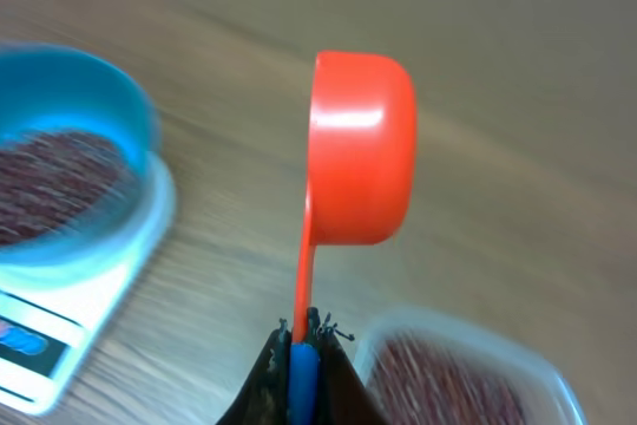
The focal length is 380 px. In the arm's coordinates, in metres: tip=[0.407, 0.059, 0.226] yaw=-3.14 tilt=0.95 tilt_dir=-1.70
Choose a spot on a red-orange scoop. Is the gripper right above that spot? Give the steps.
Red-orange scoop: at (362, 110)
Going straight down, the gripper lands at: (262, 399)
Offset right in the image ~ 0.008 m
Offset up in the image ~ 0.056 m
Image right, in the arm's axes = (cos(yaw), sin(yaw)) = (cos(-3.14), sin(-3.14)) = (-1.000, -0.002)
Image up, in the arm's axes = (-sin(yaw), cos(yaw)) = (0.002, -1.000)
Move = offset right * image right + offset up * image up = 0.008 * (-1.000, -0.002) + 0.056 * (0.002, -1.000) = (-0.008, -0.056) m
New position = tip + move = (0.407, 0.059) + (-0.008, -0.056) = (0.399, 0.003) m
Distance to move = sqrt((-0.008)**2 + (-0.056)**2) = 0.057 m
Lined up (within 0.02 m)? 0.057 >= 0.02, so no
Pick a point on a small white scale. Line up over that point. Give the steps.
Small white scale: at (25, 314)
Going straight down, the gripper lands at: (262, 399)
Offset right in the image ~ -0.177 m
Offset up in the image ~ 0.051 m
Image right, in the arm's axes = (cos(yaw), sin(yaw)) = (cos(-3.14), sin(-3.14)) = (-1.000, -0.002)
Image up, in the arm's axes = (-sin(yaw), cos(yaw)) = (0.002, -1.000)
Move = offset right * image right + offset up * image up = -0.177 * (-1.000, -0.002) + 0.051 * (0.002, -1.000) = (0.177, -0.051) m
New position = tip + move = (0.407, 0.059) + (0.177, -0.051) = (0.584, 0.008) m
Distance to move = sqrt(0.177**2 + (-0.051)**2) = 0.184 m
Lined up before moving (within 0.02 m)? 0.184 >= 0.02, so no
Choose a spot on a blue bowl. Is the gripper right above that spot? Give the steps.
Blue bowl: at (19, 89)
Going straight down, the gripper lands at: (262, 399)
Offset right in the image ~ -0.210 m
Offset up in the image ~ 0.210 m
Image right, in the arm's axes = (cos(yaw), sin(yaw)) = (cos(-3.14), sin(-3.14)) = (-1.000, -0.002)
Image up, in the arm's axes = (-sin(yaw), cos(yaw)) = (0.002, -1.000)
Move = offset right * image right + offset up * image up = -0.210 * (-1.000, -0.002) + 0.210 * (0.002, -1.000) = (0.210, -0.210) m
New position = tip + move = (0.407, 0.059) + (0.210, -0.210) = (0.617, -0.151) m
Distance to move = sqrt(0.210**2 + (-0.210)**2) = 0.297 m
Lined up (within 0.02 m)? 0.297 >= 0.02, so no
